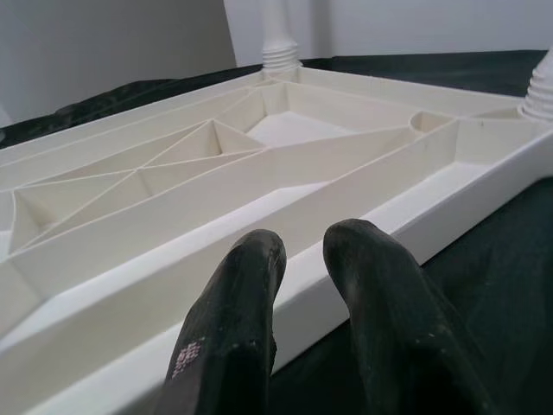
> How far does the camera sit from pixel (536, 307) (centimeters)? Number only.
13.2
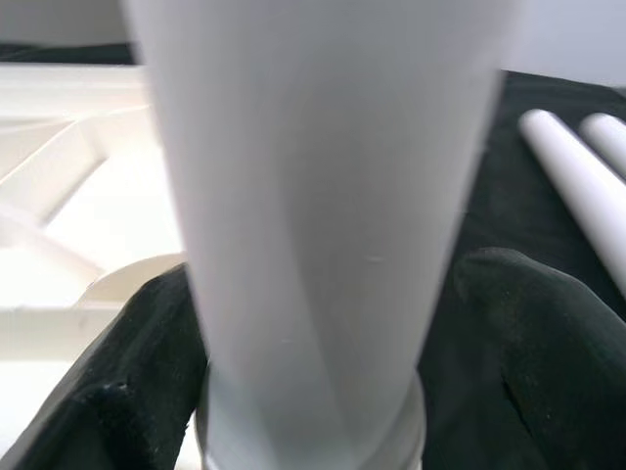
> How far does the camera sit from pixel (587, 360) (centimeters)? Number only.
6.1
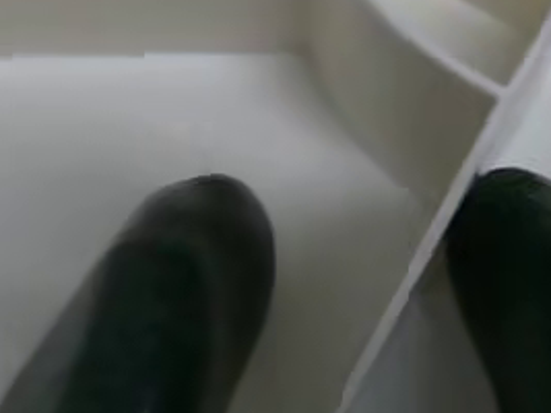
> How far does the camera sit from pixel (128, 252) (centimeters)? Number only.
7.4
